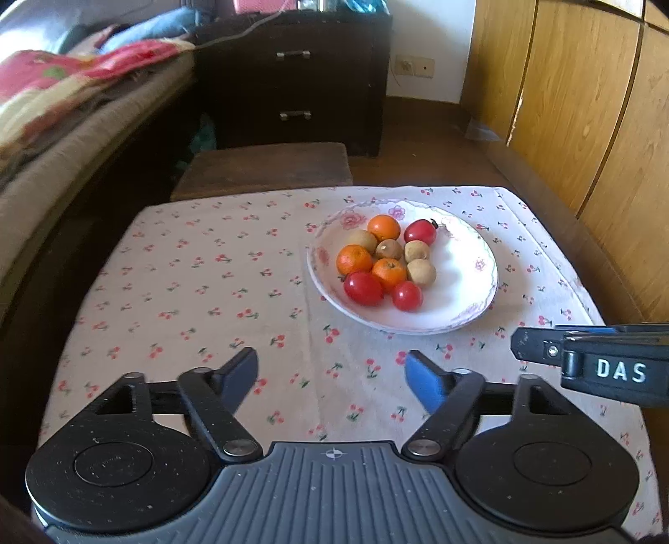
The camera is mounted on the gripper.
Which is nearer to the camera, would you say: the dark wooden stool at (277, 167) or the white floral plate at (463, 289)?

white floral plate

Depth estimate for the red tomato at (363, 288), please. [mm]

270

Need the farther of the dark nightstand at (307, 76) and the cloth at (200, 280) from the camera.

dark nightstand

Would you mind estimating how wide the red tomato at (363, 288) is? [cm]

3.4

